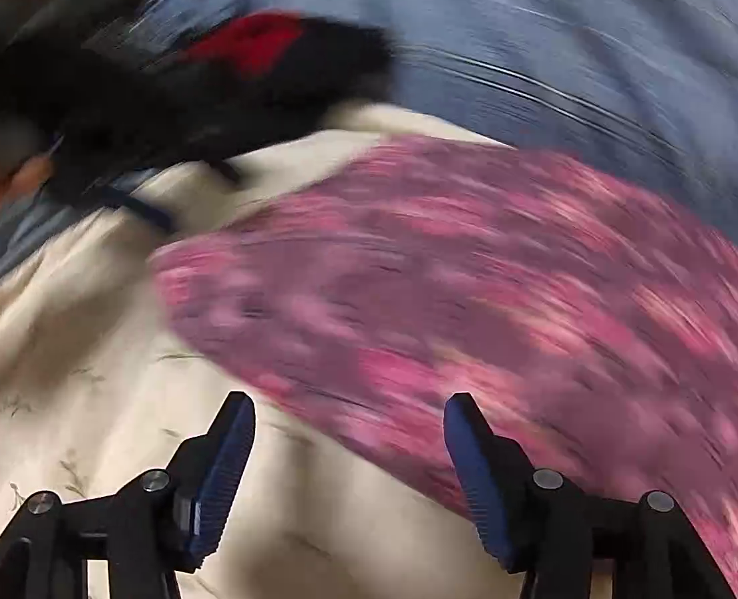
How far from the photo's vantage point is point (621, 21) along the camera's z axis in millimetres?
246

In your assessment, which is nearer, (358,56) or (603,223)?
(603,223)

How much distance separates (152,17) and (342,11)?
0.329 m

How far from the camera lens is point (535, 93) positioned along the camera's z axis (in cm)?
31.1

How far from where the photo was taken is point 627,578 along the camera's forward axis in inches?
2.16

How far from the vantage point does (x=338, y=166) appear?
0.306 meters

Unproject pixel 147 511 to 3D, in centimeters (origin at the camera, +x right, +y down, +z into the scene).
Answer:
(-4.3, 4.2, 6.4)

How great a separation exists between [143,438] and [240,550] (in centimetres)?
6.6

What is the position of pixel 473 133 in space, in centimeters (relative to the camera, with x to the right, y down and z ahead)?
(9.9, -15.3, 35.2)

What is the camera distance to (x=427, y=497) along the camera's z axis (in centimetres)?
15.0

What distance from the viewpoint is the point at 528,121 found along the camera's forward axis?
32.4cm

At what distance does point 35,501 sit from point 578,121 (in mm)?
406

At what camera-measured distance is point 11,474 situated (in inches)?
5.07

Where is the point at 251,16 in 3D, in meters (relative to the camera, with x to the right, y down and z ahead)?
(-0.126, -0.314, 0.364)

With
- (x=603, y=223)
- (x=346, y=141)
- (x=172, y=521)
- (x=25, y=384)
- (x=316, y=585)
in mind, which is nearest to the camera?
(x=172, y=521)

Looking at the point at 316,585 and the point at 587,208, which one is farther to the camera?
the point at 587,208

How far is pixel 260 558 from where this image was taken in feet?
0.424

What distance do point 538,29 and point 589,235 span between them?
199 millimetres

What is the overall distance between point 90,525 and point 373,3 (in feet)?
1.469

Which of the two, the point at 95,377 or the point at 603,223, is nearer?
the point at 95,377

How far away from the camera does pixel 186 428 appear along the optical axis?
159mm

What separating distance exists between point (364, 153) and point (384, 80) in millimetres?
107

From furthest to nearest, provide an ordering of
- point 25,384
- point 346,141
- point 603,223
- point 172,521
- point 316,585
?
point 346,141 > point 603,223 > point 25,384 > point 316,585 > point 172,521
